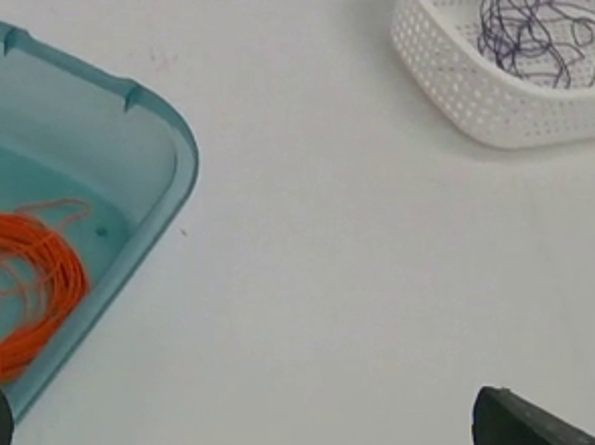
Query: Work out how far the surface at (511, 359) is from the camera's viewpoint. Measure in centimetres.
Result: 58.5 cm.
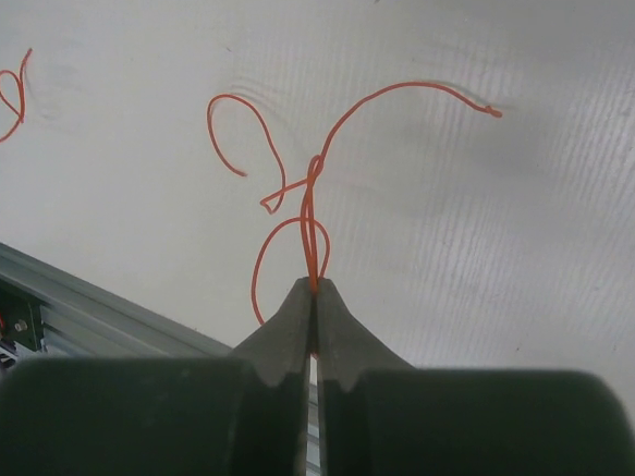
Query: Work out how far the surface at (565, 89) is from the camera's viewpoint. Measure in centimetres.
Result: 20.5 cm.
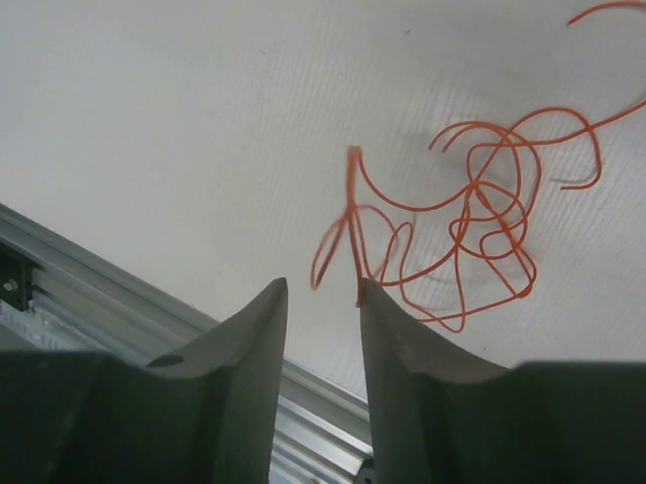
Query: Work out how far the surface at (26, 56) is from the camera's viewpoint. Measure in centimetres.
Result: 35.6 cm.
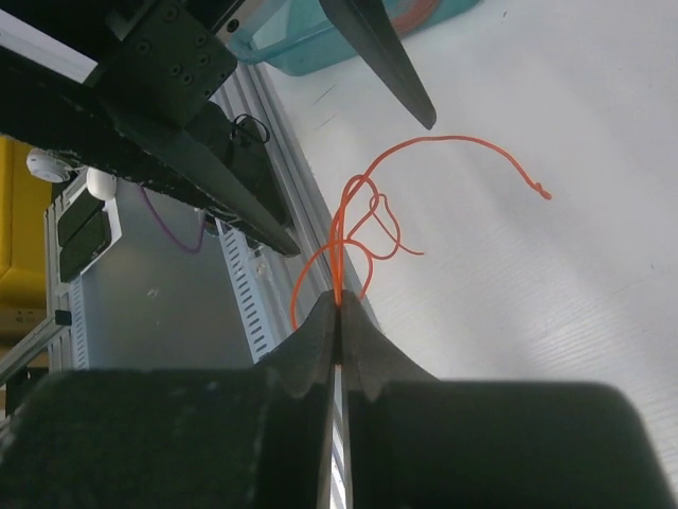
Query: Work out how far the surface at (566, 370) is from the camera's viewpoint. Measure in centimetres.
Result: 33.1 cm.
